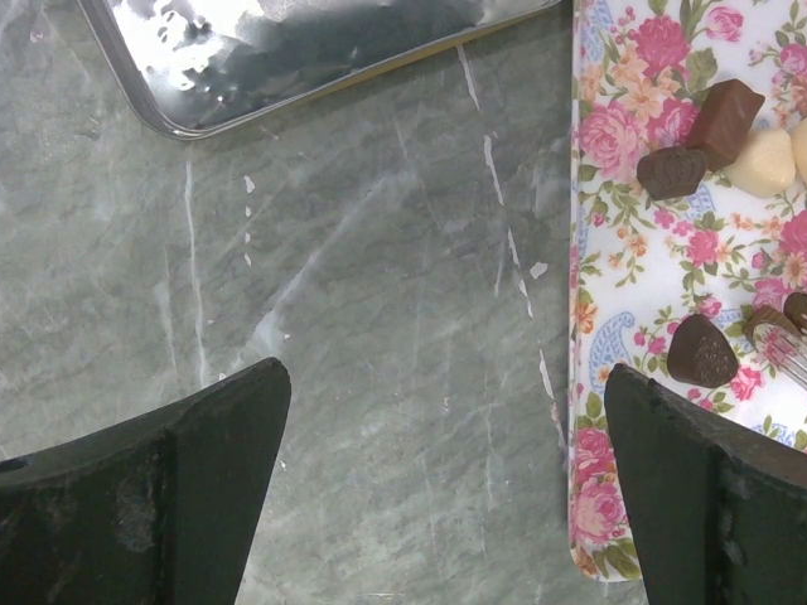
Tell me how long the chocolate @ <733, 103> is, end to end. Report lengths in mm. 35 mm.
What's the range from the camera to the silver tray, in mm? 209 mm.
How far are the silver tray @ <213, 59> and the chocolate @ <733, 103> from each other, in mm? 218 mm.
